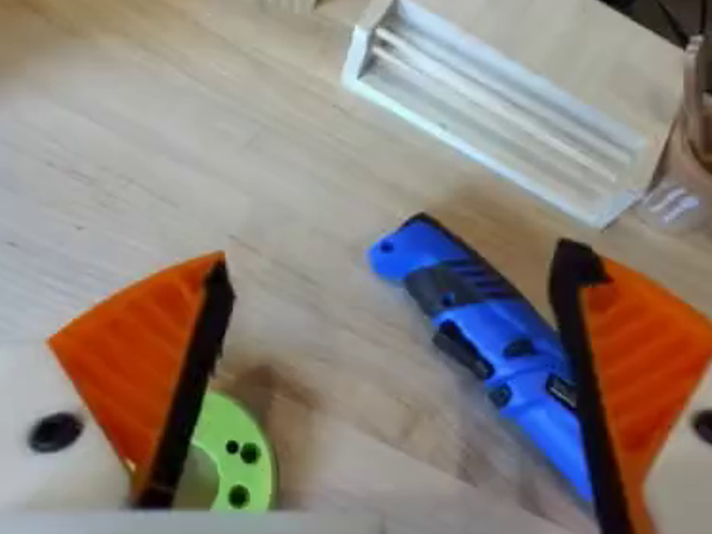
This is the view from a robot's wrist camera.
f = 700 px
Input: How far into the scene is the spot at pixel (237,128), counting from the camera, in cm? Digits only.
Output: 41.9
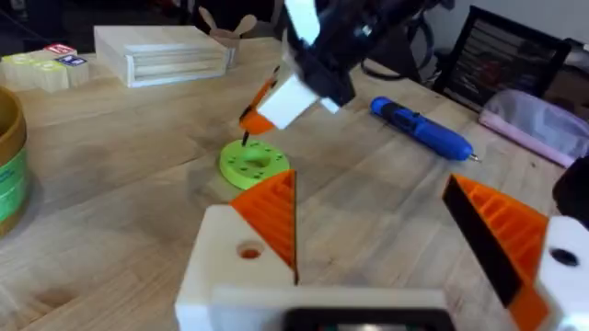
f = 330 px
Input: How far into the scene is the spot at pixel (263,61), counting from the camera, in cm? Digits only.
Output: 76.4
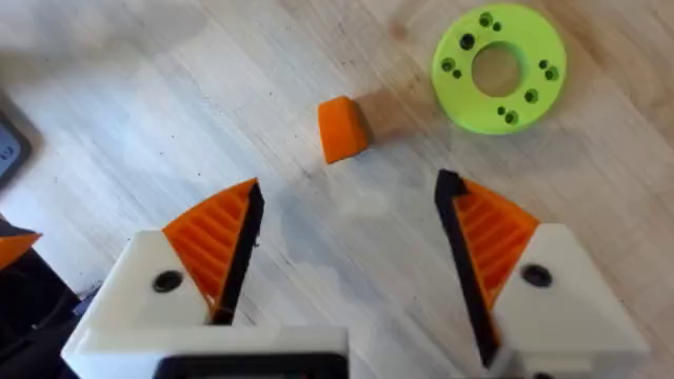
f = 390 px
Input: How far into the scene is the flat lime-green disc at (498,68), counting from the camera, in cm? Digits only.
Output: 28.3
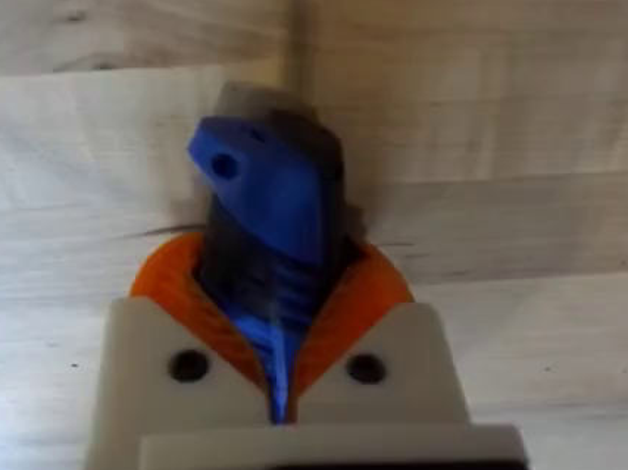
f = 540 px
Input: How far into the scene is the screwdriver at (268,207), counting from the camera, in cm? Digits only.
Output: 17.8
